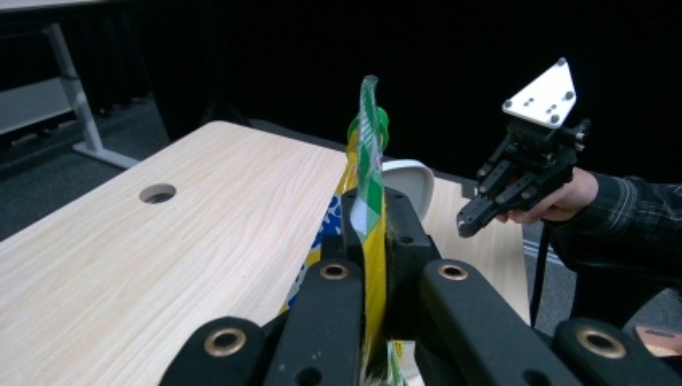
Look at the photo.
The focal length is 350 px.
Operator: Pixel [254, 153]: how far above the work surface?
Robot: 0.0 in
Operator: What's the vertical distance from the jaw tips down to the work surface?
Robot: 10.0 in
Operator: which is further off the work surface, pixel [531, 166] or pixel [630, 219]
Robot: pixel [531, 166]
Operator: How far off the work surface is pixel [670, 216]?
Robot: 4.4 in
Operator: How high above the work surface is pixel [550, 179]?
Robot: 6.5 in
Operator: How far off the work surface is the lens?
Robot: 12.8 in
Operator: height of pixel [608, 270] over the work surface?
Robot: 1.0 in
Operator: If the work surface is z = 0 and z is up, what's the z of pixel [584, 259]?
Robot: 1.1 in
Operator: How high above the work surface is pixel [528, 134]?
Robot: 8.0 in
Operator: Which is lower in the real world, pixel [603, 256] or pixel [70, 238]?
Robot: pixel [70, 238]
